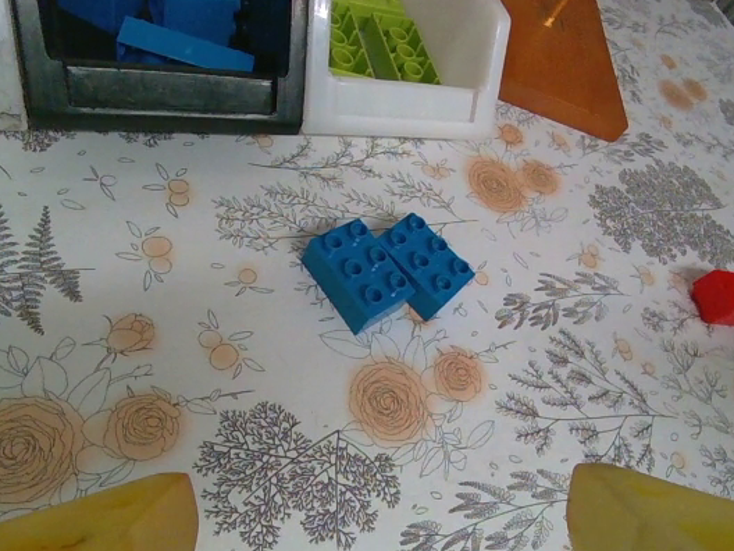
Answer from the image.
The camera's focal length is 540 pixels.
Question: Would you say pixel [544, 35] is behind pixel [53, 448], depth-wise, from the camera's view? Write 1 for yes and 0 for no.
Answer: 1

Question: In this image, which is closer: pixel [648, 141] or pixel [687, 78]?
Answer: pixel [648, 141]

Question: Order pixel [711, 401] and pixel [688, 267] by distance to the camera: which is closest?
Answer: pixel [711, 401]

